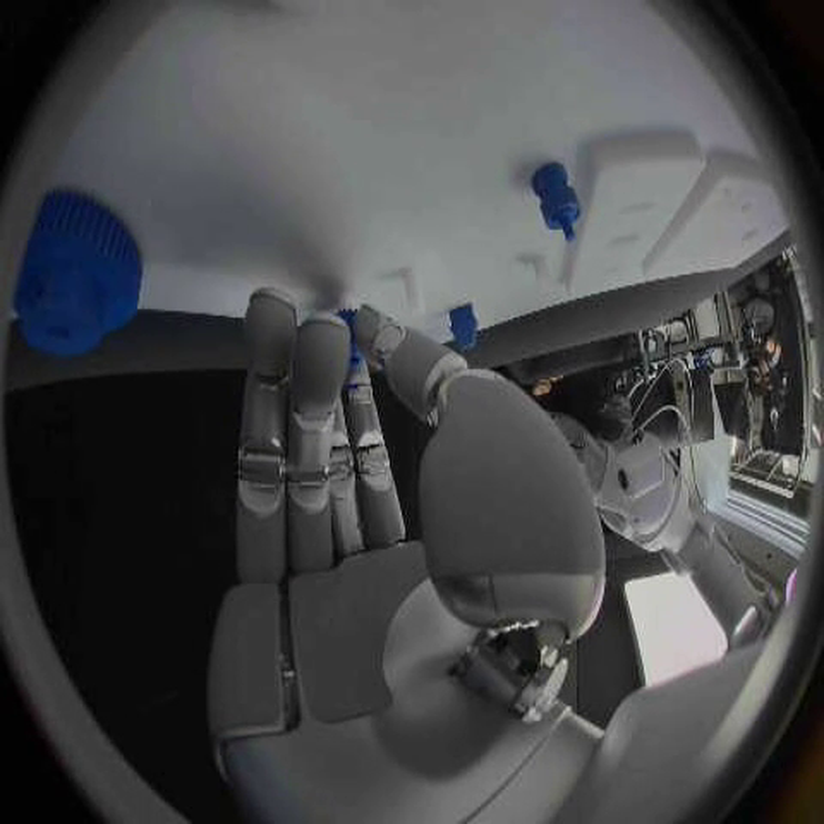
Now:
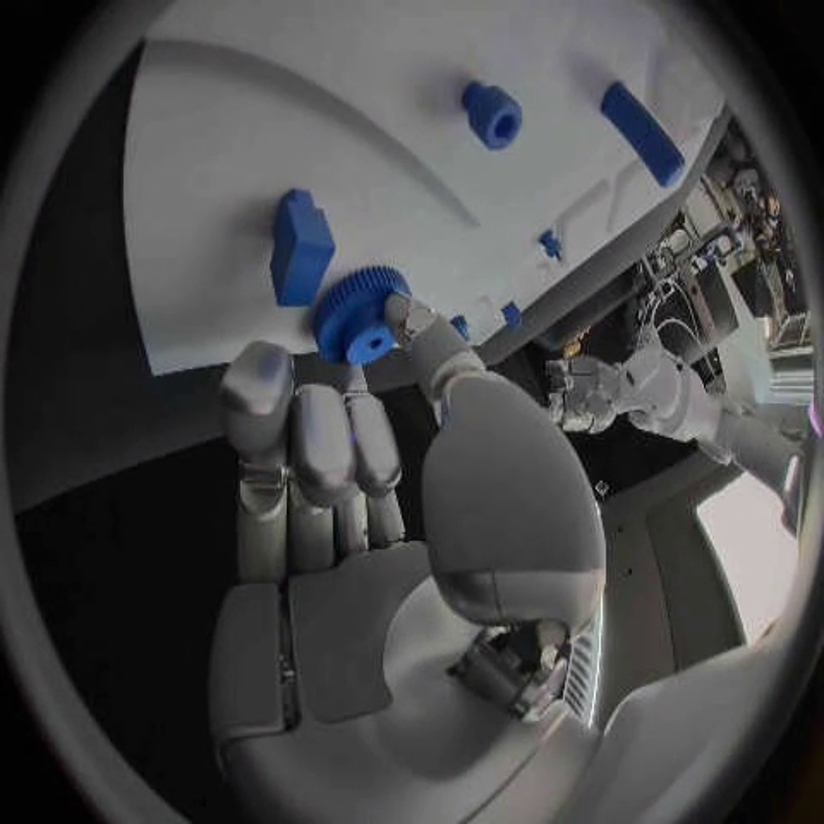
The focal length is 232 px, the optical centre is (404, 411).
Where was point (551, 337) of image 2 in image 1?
[524, 369]
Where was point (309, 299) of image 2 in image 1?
moved
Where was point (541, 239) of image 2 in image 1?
[538, 182]
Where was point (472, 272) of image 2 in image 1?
[346, 192]
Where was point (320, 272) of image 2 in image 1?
moved
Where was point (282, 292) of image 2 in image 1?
moved
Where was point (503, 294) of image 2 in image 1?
[450, 284]
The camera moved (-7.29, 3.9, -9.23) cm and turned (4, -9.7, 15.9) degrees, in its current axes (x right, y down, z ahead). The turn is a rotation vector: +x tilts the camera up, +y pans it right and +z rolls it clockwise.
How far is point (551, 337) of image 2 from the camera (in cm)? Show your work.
In image 1: (524, 369)
Lens distortion: too large to triangulate
Estimated depth: about 117.1 cm
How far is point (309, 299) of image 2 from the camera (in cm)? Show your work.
In image 1: it moved, so can't triangulate
Estimated depth: about 7.1 cm
